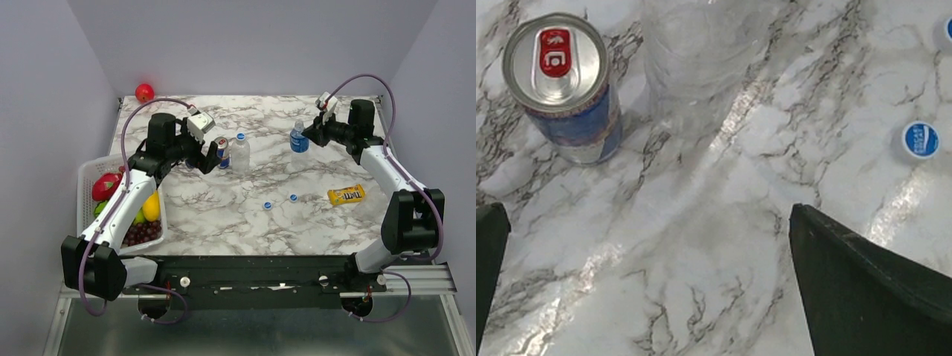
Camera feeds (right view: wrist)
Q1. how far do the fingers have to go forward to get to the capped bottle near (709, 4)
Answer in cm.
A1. 9.1 cm

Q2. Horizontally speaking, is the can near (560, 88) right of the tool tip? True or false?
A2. false

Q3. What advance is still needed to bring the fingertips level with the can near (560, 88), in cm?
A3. 9.6 cm

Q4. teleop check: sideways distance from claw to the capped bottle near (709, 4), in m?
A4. 0.023 m right

